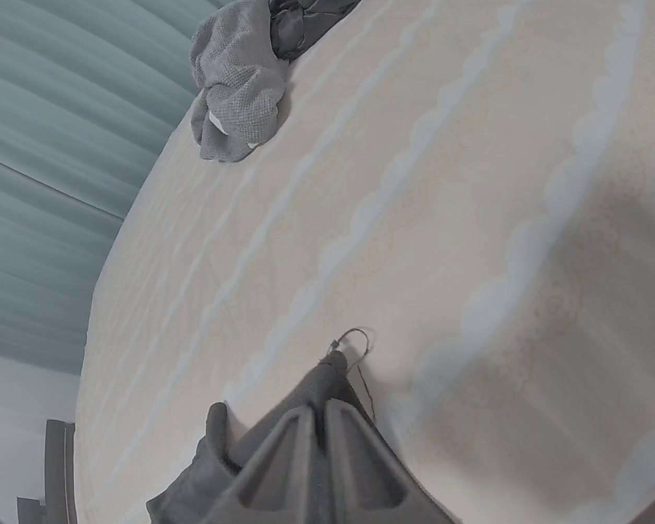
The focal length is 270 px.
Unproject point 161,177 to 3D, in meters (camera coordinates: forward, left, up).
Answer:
(0.660, 0.464, 0.238)

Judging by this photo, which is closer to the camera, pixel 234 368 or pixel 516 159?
pixel 516 159

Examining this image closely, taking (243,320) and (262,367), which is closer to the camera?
(262,367)

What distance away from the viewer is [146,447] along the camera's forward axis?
0.22 m

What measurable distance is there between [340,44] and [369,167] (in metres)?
0.20

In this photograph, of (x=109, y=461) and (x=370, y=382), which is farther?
(x=109, y=461)

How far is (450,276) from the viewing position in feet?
0.34

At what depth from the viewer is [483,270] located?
3.77 inches

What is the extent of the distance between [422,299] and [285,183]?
5.63 inches

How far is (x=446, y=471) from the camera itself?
0.253ft

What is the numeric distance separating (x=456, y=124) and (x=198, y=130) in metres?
0.38

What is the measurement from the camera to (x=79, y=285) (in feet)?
4.26

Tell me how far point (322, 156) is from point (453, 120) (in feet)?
0.30

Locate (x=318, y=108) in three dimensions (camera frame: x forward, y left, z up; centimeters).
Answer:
(21.6, 0.7, 13.3)

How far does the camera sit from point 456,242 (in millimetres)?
106

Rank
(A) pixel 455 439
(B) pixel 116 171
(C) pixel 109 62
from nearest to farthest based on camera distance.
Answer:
1. (A) pixel 455 439
2. (C) pixel 109 62
3. (B) pixel 116 171

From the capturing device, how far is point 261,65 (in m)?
0.25

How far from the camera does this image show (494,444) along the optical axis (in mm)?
72

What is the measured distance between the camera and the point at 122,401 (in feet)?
1.05

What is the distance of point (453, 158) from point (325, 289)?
0.09m

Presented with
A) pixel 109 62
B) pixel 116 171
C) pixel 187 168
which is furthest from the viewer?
pixel 116 171

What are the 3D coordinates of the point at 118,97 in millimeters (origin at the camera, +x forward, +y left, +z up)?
(915, 951, 768)

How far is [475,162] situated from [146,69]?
145.9 centimetres
